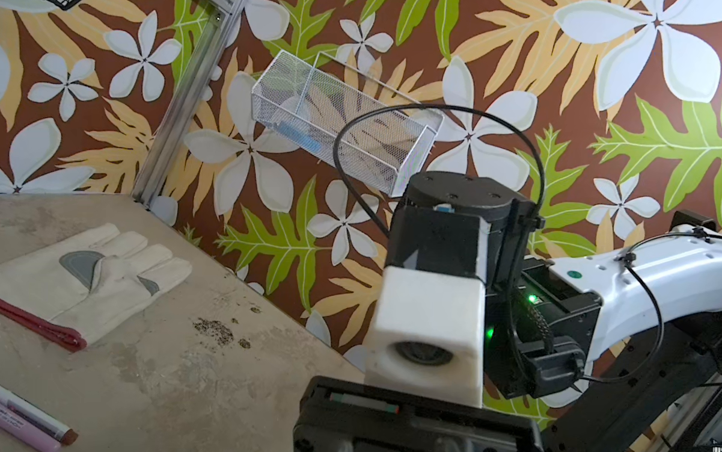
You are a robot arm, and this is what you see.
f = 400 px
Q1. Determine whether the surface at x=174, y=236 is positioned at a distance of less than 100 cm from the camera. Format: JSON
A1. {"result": true}

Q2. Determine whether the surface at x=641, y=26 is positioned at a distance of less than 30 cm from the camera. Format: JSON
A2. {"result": false}

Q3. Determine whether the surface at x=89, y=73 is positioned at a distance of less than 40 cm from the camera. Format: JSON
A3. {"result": false}

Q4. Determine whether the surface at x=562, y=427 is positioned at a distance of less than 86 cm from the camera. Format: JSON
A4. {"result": true}

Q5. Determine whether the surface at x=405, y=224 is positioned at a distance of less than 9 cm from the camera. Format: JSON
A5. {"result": false}

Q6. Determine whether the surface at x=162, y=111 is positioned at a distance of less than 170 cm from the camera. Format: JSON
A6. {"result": true}

